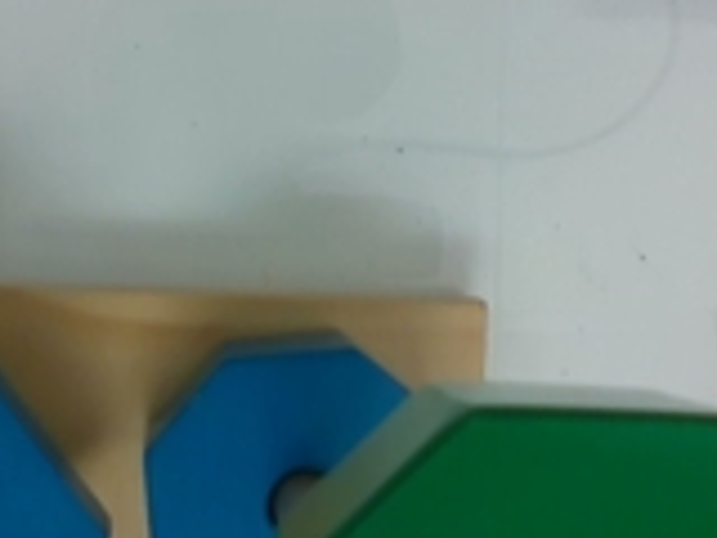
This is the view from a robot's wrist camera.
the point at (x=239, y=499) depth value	308 millimeters
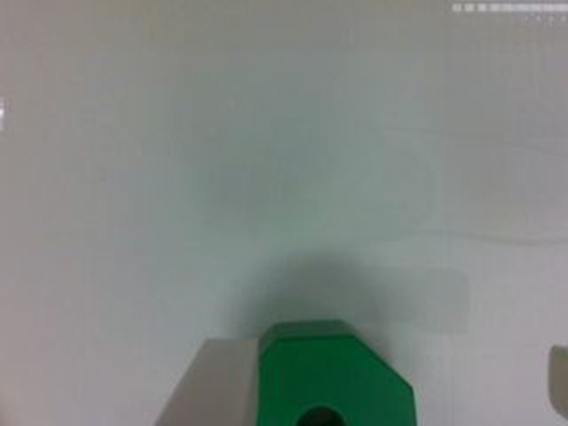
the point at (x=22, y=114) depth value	203 millimeters
